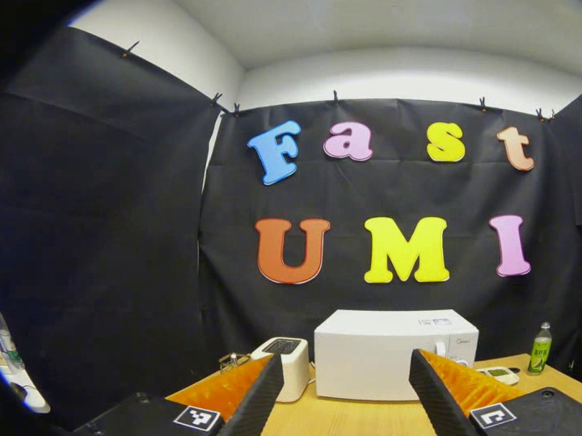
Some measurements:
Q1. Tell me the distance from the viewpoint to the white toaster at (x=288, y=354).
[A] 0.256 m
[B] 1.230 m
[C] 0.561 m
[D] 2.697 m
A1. C

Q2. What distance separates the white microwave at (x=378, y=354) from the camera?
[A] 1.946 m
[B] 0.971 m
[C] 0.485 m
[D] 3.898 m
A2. C

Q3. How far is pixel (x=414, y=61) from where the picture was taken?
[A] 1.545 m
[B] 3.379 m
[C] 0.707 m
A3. A

